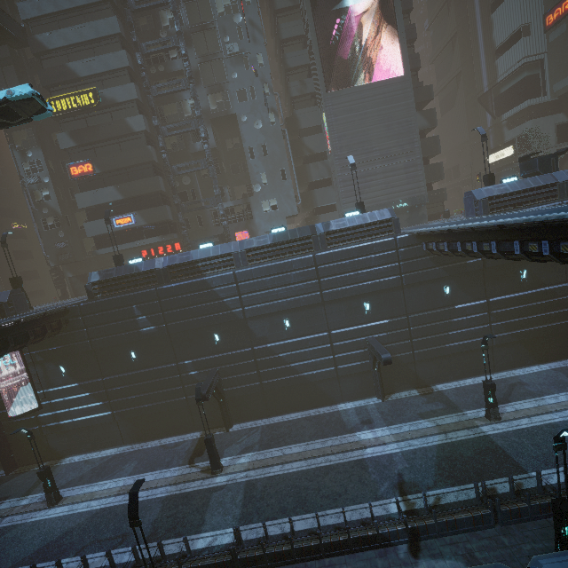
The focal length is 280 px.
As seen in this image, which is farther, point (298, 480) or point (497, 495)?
point (298, 480)

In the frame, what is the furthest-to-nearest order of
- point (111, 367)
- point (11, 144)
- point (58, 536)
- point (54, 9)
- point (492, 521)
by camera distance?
point (11, 144)
point (54, 9)
point (111, 367)
point (58, 536)
point (492, 521)

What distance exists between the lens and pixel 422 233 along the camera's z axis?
65.6 feet

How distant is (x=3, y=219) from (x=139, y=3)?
3229 cm

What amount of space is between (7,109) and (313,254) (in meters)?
19.9

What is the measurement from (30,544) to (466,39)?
74.9 metres

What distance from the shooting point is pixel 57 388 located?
22188 mm

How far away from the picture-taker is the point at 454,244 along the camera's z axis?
54.0ft

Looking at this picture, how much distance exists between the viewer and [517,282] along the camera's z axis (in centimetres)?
2114

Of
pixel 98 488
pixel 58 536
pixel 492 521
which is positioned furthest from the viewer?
pixel 98 488

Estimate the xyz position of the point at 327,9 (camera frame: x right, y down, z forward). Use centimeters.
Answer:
(651, -4153, 4294)

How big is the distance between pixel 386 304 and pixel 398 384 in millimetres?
6511

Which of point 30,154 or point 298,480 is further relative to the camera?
point 30,154

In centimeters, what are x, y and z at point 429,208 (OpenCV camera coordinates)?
(1755, -918, 3434)

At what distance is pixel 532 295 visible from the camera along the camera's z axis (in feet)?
69.1

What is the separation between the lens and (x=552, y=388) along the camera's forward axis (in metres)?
19.1

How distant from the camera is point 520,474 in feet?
44.9

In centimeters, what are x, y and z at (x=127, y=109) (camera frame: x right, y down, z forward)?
(-1581, -1760, 2866)

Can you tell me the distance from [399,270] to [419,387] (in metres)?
9.49

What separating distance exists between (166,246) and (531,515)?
34712 mm

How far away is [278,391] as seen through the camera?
22.4m

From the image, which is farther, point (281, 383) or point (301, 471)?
point (281, 383)

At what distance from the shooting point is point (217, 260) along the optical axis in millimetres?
21219
